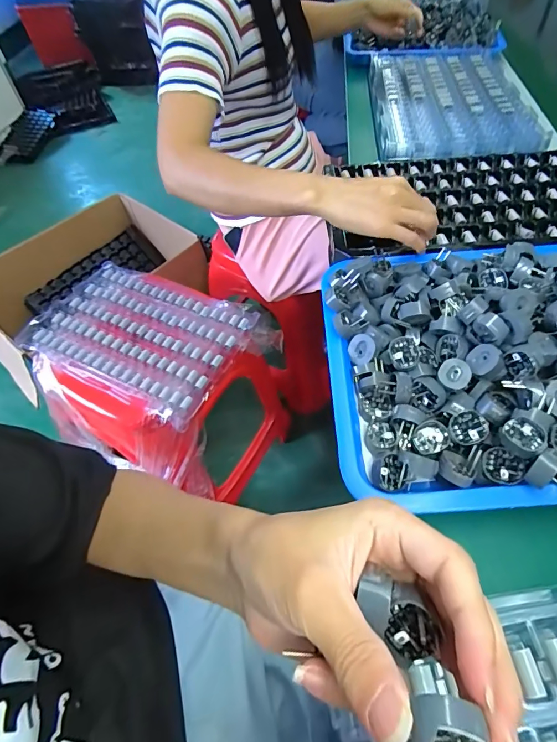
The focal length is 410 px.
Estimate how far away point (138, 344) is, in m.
0.73
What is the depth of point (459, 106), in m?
0.67
